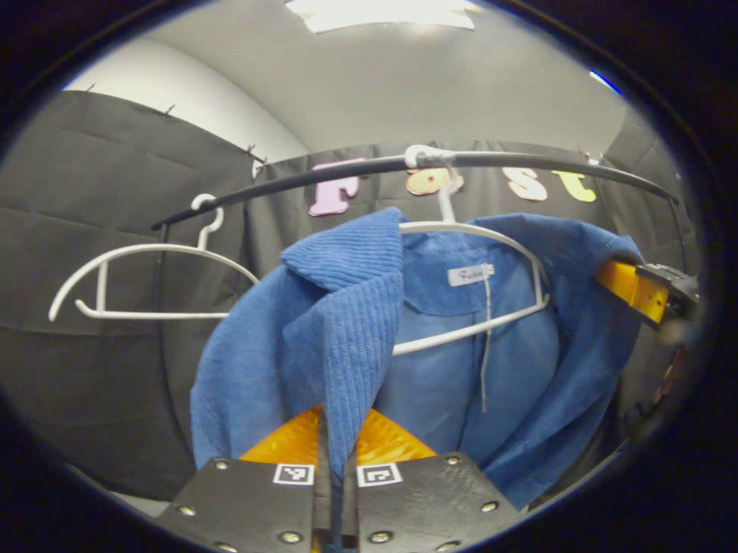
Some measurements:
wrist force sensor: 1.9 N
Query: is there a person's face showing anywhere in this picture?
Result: no, there's no face in view.
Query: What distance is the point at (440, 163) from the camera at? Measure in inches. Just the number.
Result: 8.2
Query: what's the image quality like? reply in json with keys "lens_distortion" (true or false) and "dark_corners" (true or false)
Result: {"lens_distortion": true, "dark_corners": true}
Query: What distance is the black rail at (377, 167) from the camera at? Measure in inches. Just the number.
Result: 8.8
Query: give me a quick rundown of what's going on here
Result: a gripper with orange fingers is holding part of a blue corduroy garment that's draped over a white hanger on a dark rail. another white hanger hangs empty to the left, and a second orange-tipped gripper is at the garment's right side. behind it all there's a black fabric backdrop with some colorful letters on it.
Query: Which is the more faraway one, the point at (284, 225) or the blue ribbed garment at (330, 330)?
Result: point at (284, 225)
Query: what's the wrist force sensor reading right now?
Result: the wrist force sensor reads 1.9 N.
